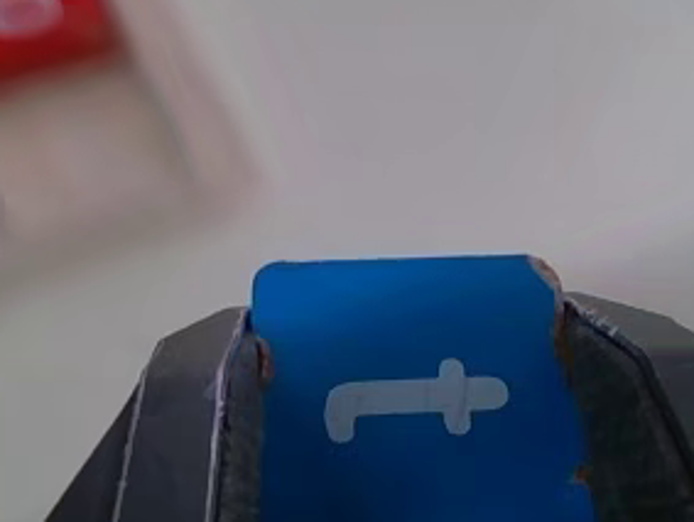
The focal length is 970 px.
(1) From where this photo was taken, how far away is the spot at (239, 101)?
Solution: 177 millimetres
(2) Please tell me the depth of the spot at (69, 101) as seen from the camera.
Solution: 174 millimetres
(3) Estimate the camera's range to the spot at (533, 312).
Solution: 101 millimetres
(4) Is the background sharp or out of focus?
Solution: Out of focus
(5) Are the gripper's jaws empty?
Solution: No, they're holding a blue block
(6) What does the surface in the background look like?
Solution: A plain, pale whitish-grey surface
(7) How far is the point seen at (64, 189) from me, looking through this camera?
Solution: 163 millimetres
